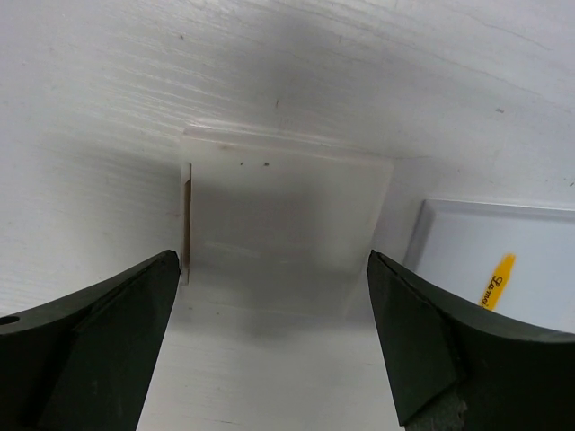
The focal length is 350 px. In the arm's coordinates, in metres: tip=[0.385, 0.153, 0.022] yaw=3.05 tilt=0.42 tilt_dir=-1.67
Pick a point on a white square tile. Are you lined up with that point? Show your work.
White square tile: at (287, 215)
Spot straight below the gripper: (272, 260)
Offset right in the picture ≈ 0.006 m
Offset up in the picture ≈ 0.022 m
Picture right, in the arm's axes = (cos(yaw), sin(yaw)) = (cos(3.05), sin(3.05)) = (-0.996, 0.091)
Picture up, in the arm's axes = (-sin(yaw), cos(yaw)) = (-0.091, -0.996)
Move = offset right · picture right + offset up · picture up = 0.006 · (-0.996, 0.091) + 0.022 · (-0.091, -0.996) = (-0.008, -0.021) m
Target = tip + move = (0.385, 0.153) + (-0.008, -0.021) = (0.377, 0.132) m
Distance to move = √((-0.008)² + (-0.021)²) = 0.022 m
Lined up (within 0.02 m)? 0.022 ≥ 0.02, so no
